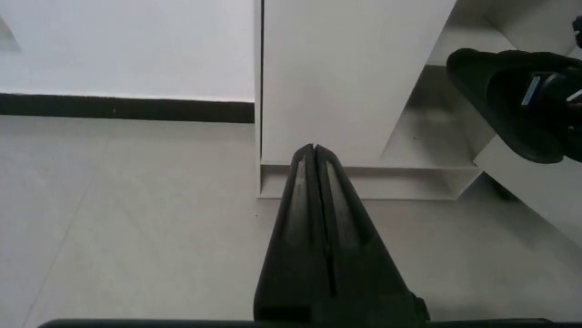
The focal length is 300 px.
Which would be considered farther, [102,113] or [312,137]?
[102,113]

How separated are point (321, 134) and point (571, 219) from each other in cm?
37.3

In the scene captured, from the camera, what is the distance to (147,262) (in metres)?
0.489

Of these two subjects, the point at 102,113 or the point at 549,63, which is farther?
the point at 102,113

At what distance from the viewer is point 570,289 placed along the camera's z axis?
0.541 meters

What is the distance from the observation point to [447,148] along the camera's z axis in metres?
0.550

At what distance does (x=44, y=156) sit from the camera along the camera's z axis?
58.8 centimetres

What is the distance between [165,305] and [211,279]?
0.077 m

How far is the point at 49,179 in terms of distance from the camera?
562mm

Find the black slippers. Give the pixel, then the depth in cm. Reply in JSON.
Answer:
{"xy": [509, 91], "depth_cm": 29.3}

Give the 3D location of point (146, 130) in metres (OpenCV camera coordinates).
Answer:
(-0.310, -0.078, 0.642)

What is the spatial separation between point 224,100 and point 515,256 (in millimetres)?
661

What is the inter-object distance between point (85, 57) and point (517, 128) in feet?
2.261

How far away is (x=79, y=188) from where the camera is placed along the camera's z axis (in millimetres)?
556

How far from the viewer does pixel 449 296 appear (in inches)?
20.33

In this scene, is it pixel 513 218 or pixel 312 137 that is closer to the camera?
pixel 312 137

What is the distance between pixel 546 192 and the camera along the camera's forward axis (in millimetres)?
433

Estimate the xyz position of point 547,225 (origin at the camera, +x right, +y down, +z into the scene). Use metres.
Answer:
(0.538, 0.123, 0.613)
